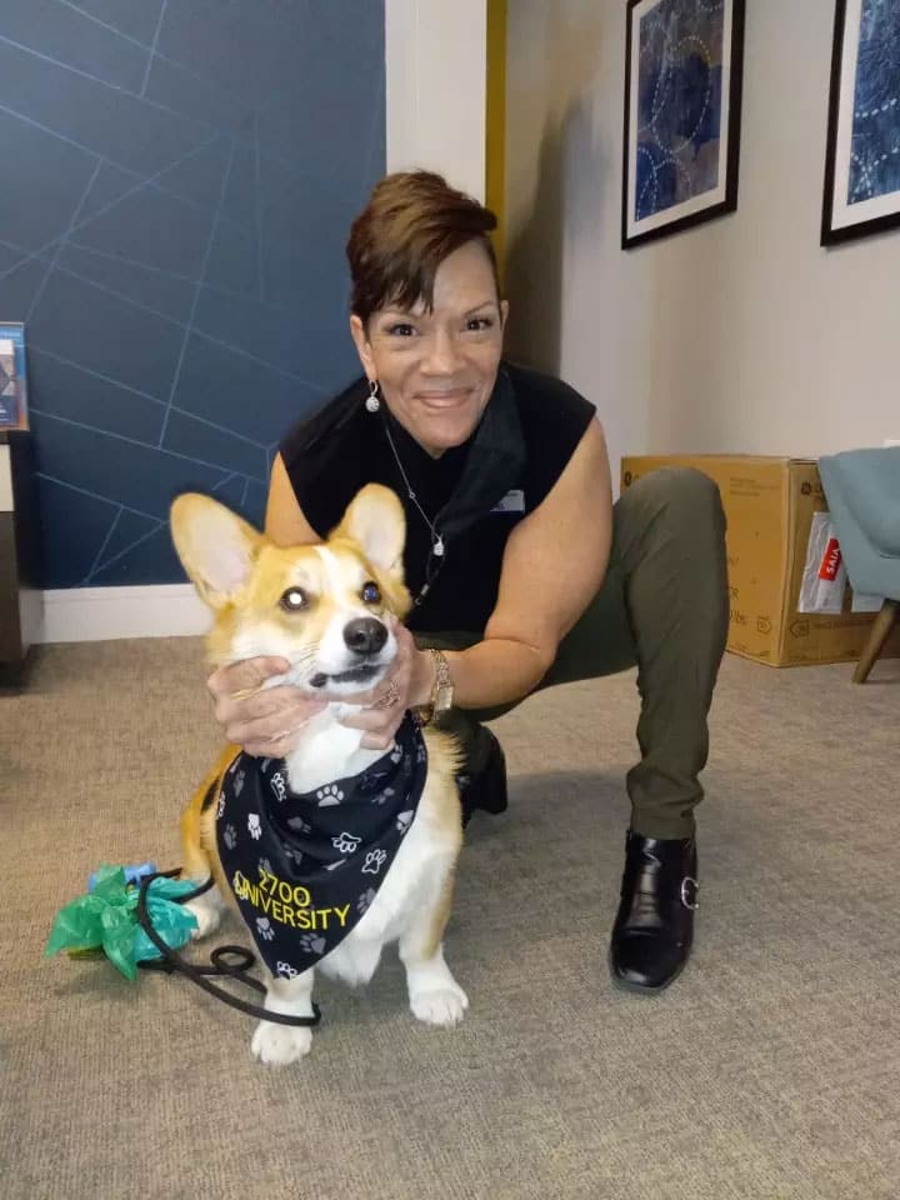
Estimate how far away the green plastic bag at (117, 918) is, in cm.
118.8
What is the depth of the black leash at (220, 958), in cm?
115.3
